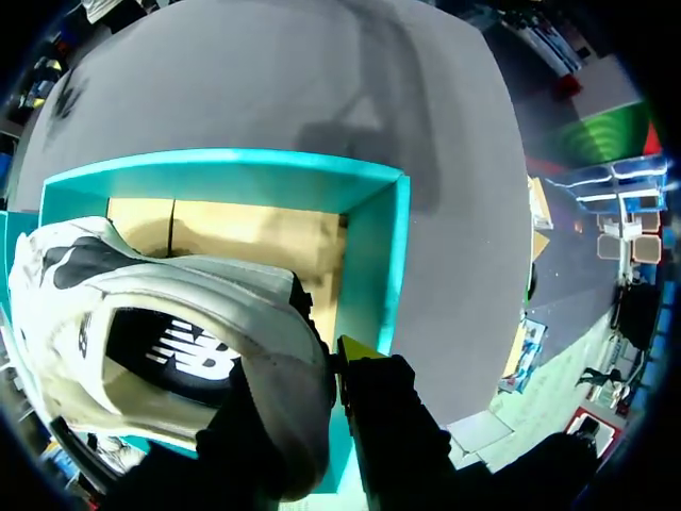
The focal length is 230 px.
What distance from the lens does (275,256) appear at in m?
0.24

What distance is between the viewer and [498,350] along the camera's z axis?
30.1 cm

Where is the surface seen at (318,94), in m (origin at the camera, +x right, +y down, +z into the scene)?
(-0.017, -0.212, 0.242)

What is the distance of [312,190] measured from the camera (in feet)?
0.51

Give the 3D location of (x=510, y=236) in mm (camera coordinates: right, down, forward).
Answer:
(298, -30, 288)

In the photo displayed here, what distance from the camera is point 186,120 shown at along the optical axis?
223 millimetres

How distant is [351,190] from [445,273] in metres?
0.20

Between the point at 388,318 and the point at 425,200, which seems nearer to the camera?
the point at 388,318

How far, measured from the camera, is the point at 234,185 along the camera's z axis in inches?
6.13

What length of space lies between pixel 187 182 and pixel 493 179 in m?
0.40

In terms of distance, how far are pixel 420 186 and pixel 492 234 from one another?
0.14 meters

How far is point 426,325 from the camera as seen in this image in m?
0.28

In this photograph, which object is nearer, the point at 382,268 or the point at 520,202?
the point at 382,268

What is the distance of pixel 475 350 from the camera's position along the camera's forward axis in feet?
0.96

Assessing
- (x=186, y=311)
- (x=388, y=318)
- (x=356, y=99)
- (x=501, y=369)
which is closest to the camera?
(x=186, y=311)

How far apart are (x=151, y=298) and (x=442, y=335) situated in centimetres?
32.8

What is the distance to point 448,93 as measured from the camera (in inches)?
10.38
